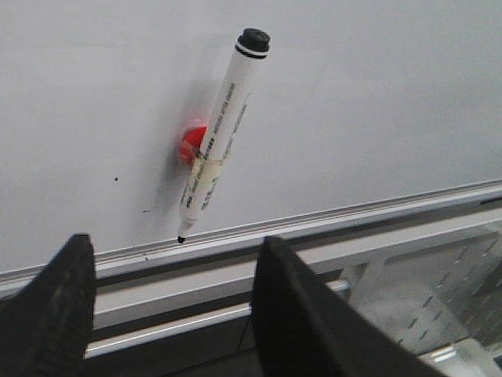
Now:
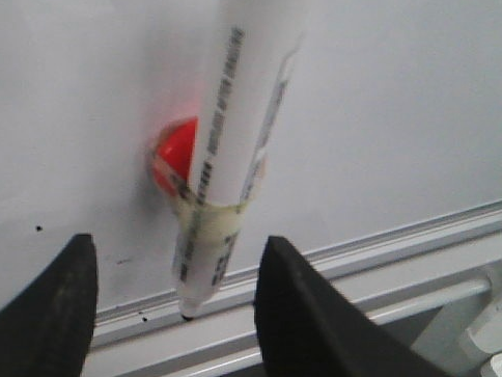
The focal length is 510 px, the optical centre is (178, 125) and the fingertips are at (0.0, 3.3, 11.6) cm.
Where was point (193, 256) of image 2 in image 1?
[196, 189]
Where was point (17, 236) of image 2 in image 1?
[104, 183]
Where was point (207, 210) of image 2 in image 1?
[208, 162]
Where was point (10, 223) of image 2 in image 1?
[105, 173]
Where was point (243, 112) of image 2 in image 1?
[230, 115]
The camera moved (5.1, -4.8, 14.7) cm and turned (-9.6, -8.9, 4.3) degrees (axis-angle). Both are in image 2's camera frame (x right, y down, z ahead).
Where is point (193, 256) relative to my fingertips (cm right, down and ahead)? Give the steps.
In image 1: (196, 189)
Lens distortion: small
Without the rotation = (196, 189) rotated by (9.6, 8.9, -4.3) degrees = (278, 99)
Shift in y = 99 - 256 = -157 px
Pixels from centre = 99 - 125 = -26 px
Depth = (focal length · move down - pixels from centre · move ahead) / shift = (510 · (-4.8) - (-26) · 14.7) / (-157) = (-2448 - (-382.2)) / (-157) = -2065.8 / (-157) = 13.2 cm
Right of the camera = (x - centre x) · depth / focal length = (193 - 178) · 13.2 / 510 = 0.4 cm
Down from the camera = (y - centre y) · depth / focal length = (256 - 125) · 13.2 / 510 = 3.4 cm
From the fingertips = (right, down, depth) - fingertips = (0.4, 3.4, 13.2) - (0.0, 3.3, 11.6) = (0.4, 0.1, 1.6) cm
Between the fingers? maybe
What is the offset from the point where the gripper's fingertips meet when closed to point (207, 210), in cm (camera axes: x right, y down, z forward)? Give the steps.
In image 1: (208, 162)
Lens distortion: small
Without the rotation = (208, 162) rotated by (9.6, 8.9, -4.3) degrees = (289, 71)
Shift in y = 71 - 210 = -139 px
Pixels from centre = 71 - 125 = -54 px
Depth = (focal length · move down - pixels from centre · move ahead) / shift = (510 · (-4.8) - (-54) · 14.7) / (-139) = (-2448 - (-793.8)) / (-139) = -1654.2 / (-139) = 11.9 cm
Right of the camera = (x - centre x) · depth / focal length = (207 - 178) · 11.9 / 510 = 0.7 cm
Down from the camera = (y - centre y) · depth / focal length = (210 - 125) · 11.9 / 510 = 2.0 cm
From the fingertips = (right, down, depth) - fingertips = (0.7, 2.0, 11.9) - (0.0, 3.3, 11.6) = (0.7, -1.3, 0.3) cm
Between the fingers? maybe
